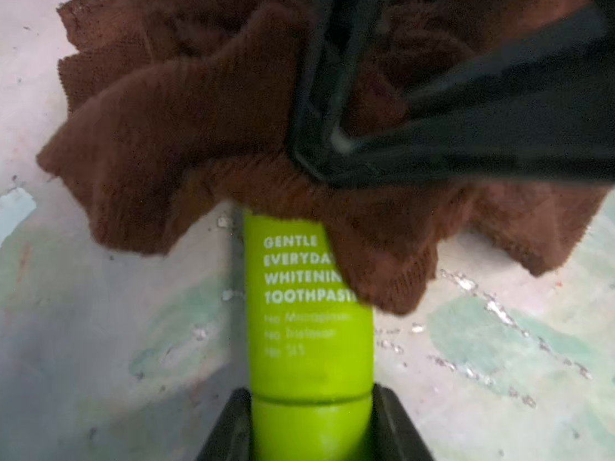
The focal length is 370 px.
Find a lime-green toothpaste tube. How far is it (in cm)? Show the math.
Position in the image: (310, 325)
Edge pixels: (248, 352), (372, 349)
Apparent span = √((372 − 248)² + (352 − 349)²) = 124 px
Physical span ≈ 2.9 cm
Distance = focal length × physical span / apparent span = 370 × 2.9 / 124 = 8.7 cm
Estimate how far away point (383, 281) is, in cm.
8.3
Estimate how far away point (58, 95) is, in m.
0.116
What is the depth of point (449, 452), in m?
0.098
